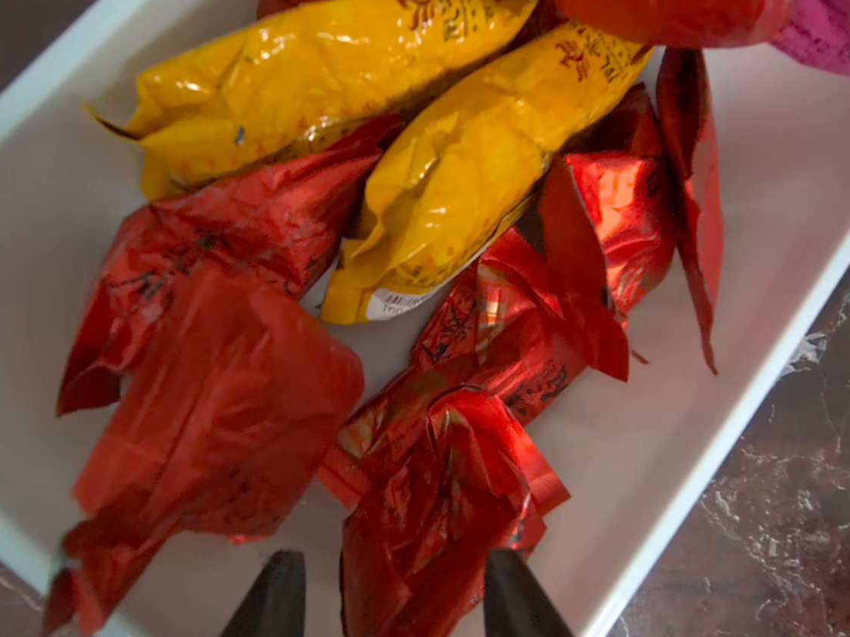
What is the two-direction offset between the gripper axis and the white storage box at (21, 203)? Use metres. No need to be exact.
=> 0.08 metres to the left, 0.05 metres up
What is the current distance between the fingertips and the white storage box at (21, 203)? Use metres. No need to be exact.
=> 0.10 metres
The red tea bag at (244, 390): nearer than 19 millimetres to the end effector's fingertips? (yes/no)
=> no
